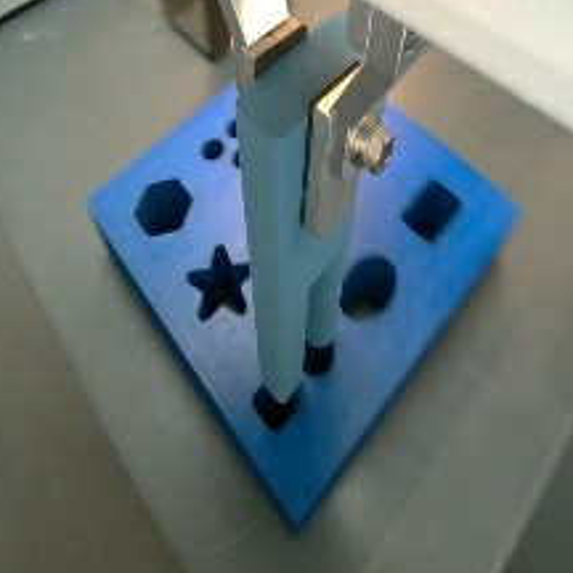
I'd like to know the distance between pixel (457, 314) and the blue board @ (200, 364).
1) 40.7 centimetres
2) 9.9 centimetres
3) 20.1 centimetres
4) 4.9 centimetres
3
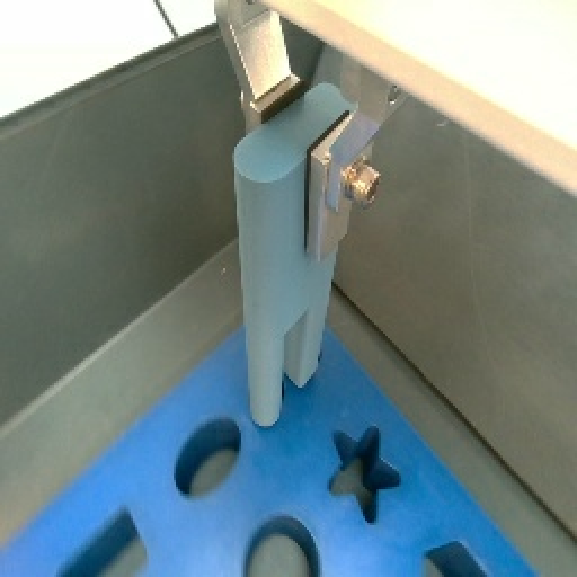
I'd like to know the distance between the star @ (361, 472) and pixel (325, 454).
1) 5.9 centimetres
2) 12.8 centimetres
1
